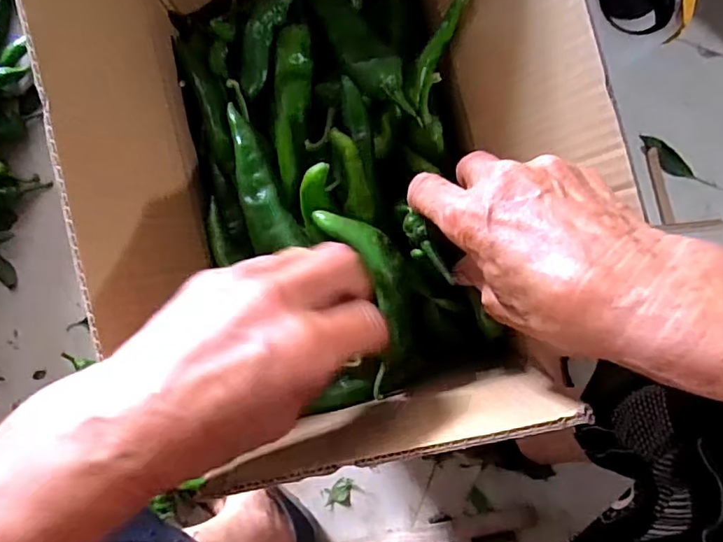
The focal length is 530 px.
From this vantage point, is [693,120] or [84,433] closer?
[84,433]

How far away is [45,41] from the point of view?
24.9cm

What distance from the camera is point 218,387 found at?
19.7cm

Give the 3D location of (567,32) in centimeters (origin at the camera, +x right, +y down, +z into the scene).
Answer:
(10.2, -11.8, 26.1)

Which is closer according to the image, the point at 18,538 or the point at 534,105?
the point at 18,538

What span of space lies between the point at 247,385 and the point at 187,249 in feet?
0.445

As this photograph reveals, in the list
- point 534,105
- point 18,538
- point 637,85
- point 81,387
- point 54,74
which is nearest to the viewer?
point 18,538

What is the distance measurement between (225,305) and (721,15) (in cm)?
85.4

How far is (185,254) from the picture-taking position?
0.306m

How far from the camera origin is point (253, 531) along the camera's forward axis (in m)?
0.516

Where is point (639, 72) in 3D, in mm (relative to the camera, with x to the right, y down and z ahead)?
(334, -239, 635)

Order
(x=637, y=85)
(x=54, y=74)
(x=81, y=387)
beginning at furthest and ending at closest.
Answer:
(x=637, y=85), (x=54, y=74), (x=81, y=387)

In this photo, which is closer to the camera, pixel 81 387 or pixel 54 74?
pixel 81 387

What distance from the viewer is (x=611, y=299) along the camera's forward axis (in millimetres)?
198

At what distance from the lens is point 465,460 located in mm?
636

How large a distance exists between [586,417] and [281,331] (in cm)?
14.0

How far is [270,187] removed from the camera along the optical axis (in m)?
0.320

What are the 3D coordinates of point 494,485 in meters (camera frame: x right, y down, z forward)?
(0.159, 0.257, 0.641)

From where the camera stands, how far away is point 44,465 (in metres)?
0.183

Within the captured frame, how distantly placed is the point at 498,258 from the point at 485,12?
0.158m

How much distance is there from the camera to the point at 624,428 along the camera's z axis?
1.284 feet

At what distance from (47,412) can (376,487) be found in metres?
0.511

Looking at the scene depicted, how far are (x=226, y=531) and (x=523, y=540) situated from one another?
0.368 m
